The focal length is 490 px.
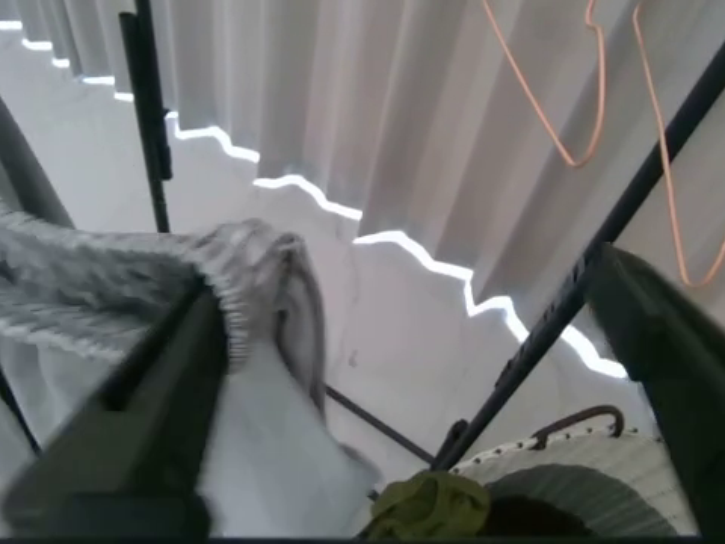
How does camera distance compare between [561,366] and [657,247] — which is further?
[561,366]

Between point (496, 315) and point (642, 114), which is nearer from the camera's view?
point (642, 114)

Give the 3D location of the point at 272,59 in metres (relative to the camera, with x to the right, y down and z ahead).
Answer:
(-0.259, -0.619, 1.430)

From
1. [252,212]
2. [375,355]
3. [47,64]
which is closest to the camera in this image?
[375,355]

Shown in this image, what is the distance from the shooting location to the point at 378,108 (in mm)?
1381

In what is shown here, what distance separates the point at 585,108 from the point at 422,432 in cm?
83.5

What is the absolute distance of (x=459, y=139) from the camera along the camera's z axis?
50.63 inches

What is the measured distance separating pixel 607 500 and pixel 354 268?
90.9 centimetres

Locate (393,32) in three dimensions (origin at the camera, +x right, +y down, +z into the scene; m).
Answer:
(0.080, -0.605, 1.227)

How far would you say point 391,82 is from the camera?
128.4cm

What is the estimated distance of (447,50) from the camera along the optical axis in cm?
118.1

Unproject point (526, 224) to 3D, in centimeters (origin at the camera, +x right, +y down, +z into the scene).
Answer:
(43.3, -12.6, 126.9)

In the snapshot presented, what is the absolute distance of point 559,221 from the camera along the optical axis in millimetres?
1235

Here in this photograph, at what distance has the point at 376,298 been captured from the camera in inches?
56.71

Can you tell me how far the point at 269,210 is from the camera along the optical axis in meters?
1.62

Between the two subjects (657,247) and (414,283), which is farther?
(414,283)

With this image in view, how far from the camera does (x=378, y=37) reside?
1.25m

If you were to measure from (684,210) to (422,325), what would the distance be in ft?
2.34

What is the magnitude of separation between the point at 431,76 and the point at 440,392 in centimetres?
81.0

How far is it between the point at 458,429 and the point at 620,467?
411 millimetres

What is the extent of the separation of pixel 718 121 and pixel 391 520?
38.35 inches

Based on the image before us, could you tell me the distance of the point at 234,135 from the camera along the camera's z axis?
1.75m

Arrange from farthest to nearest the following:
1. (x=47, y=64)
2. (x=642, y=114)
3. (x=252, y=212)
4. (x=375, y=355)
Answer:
(x=47, y=64) → (x=252, y=212) → (x=375, y=355) → (x=642, y=114)
